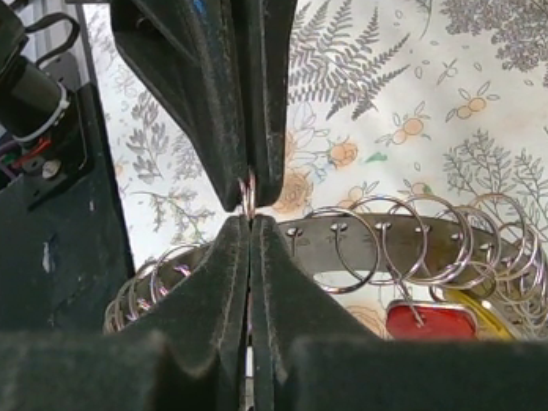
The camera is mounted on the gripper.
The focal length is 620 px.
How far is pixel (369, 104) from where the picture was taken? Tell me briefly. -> Roughly 37.8 cm.
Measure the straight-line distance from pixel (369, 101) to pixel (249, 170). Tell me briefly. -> 23.8 cm or so.
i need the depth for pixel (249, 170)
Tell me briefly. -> 15.8 cm or so.
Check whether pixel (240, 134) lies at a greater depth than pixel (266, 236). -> Yes
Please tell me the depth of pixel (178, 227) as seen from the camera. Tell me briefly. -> Depth: 40.8 cm.
